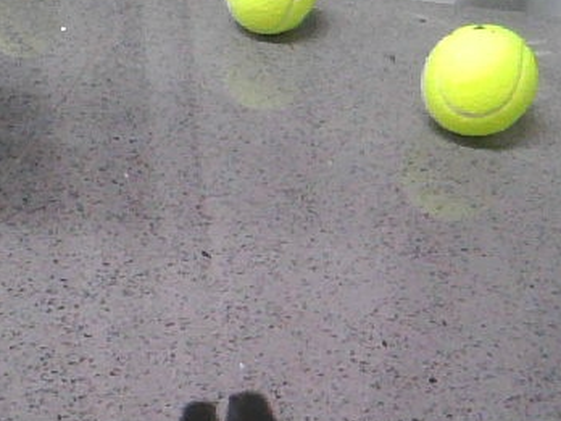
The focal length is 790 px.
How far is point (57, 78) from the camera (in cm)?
53.2
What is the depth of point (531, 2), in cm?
67.6
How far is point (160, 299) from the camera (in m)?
0.373
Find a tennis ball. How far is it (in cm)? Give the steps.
Position in the image: (481, 70)
Endpoints: (421, 79), (537, 79)
Size in the image = 537 − 421 = 116 px
True size ≈ 6.6 cm
Depth = focal length × true size / size in the image = 790 × 6.6 / 116 = 44.9 cm
